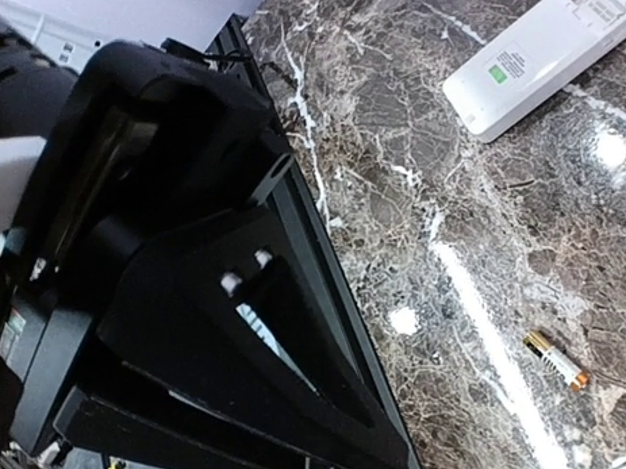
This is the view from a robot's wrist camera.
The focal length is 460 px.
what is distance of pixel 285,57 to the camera ~0.484 metres
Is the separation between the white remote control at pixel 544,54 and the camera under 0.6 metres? yes
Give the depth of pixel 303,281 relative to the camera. ~0.122 metres
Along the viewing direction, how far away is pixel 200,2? ~0.590 metres
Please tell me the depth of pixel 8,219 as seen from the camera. ~0.075 metres
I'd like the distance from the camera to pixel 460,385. ~0.257 metres
